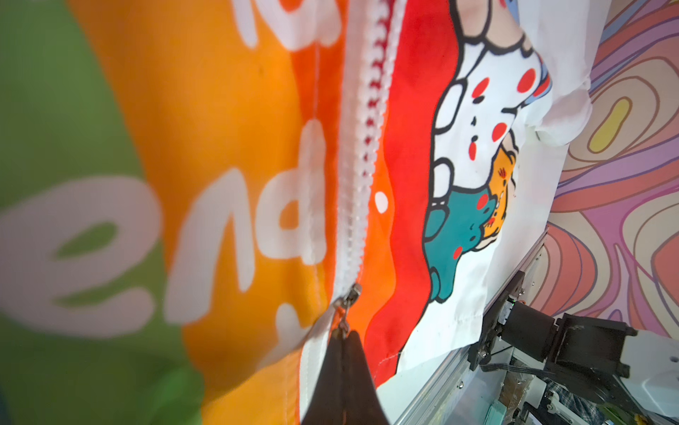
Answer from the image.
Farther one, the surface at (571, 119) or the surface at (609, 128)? The surface at (609, 128)
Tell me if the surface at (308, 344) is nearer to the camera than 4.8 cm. No
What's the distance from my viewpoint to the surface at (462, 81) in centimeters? 9.6 cm
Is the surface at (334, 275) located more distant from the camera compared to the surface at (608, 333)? No
